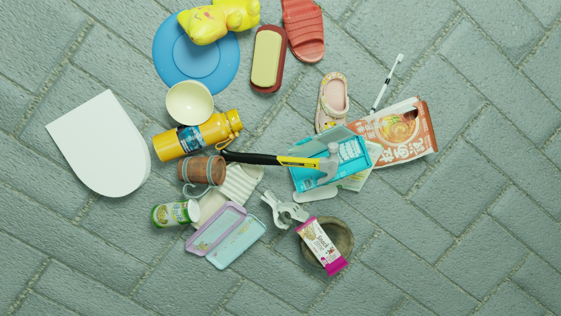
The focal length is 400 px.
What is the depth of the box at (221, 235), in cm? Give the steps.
Endpoints: (195, 254), (244, 207)
Real size ≈ 19.5 cm
Size in pixels = √((244 - 195)² + (254 - 207)²) = 68 px
Distance = focal length × real size / size in pixels = 400 × 19.5 / 68 = 114.7 cm
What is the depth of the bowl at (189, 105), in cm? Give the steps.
Endpoints: (165, 103), (213, 103)
Real size ≈ 12.4 cm
Size in pixels = 213 - 165 = 48 px
Distance = focal length × real size / size in pixels = 400 × 12.4 / 48 = 103.3 cm
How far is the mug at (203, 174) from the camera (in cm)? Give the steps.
Endpoints: (177, 174), (225, 174)
Real size ≈ 13.0 cm
Size in pixels = 225 - 177 = 48 px
Distance = focal length × real size / size in pixels = 400 × 13.0 / 48 = 108.3 cm
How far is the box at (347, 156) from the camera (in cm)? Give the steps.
Endpoints: (289, 171), (364, 141)
Real size ≈ 21.8 cm
Size in pixels = √((364 - 289)² + (171 - 141)²) = 81 px
Distance = focal length × real size / size in pixels = 400 × 21.8 / 81 = 107.7 cm
